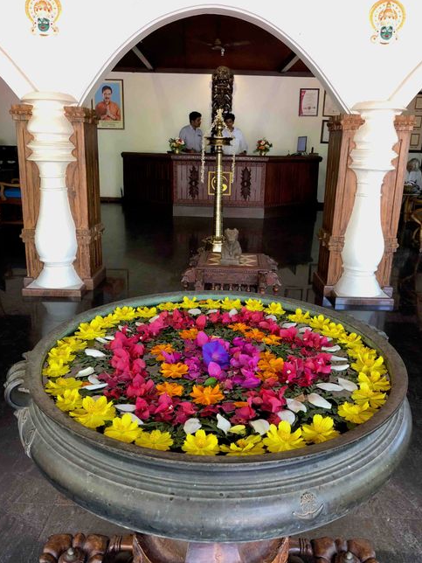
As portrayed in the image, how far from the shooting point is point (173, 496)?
1.00 meters

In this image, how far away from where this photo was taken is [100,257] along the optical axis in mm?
5338

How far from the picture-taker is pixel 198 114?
32.5 ft

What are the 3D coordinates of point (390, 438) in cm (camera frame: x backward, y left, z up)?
(-120, -43, -38)

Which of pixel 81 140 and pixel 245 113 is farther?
pixel 245 113

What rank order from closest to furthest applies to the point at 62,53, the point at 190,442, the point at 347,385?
the point at 190,442 < the point at 347,385 < the point at 62,53

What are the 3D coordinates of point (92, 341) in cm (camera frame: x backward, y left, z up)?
(-167, 40, -20)

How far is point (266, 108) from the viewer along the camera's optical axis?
1126 cm

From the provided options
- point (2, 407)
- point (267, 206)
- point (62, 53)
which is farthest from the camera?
point (267, 206)

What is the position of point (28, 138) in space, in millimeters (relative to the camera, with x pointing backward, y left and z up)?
(-4453, 1639, 1282)

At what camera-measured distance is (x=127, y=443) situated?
1034 millimetres

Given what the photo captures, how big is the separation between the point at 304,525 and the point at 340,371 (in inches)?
21.9

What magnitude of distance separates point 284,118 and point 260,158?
7.95 feet

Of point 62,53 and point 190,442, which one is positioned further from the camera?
point 62,53

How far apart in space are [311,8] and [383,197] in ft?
5.71

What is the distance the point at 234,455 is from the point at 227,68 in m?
10.8

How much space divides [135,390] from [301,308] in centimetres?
87

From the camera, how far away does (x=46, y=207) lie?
4.45 meters

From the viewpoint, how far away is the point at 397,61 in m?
4.17

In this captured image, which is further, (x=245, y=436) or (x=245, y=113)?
(x=245, y=113)

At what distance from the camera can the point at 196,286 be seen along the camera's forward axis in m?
3.87

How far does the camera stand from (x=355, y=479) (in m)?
1.09

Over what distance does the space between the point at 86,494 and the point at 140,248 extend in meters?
5.77
